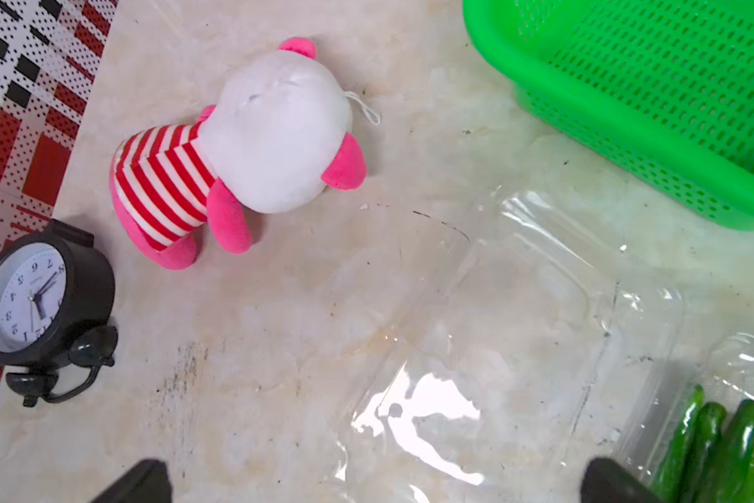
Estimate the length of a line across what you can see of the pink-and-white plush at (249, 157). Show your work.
Actual size ≈ 18.9 cm
Edge pixels: (127, 232), (347, 98)
Size in the image = √((347 − 127)² + (232 − 98)²) = 258 px
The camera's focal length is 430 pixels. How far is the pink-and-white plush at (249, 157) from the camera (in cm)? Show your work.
Distance from the camera = focal length × actual size ÷ size in the image = 430 × 18.9 ÷ 258 = 31.5 cm
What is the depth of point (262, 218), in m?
0.365
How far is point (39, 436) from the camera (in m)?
0.356
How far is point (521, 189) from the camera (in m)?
0.319
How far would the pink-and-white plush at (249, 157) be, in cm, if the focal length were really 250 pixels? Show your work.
Distance from the camera = focal length × actual size ÷ size in the image = 250 × 18.9 ÷ 258 = 18.3 cm
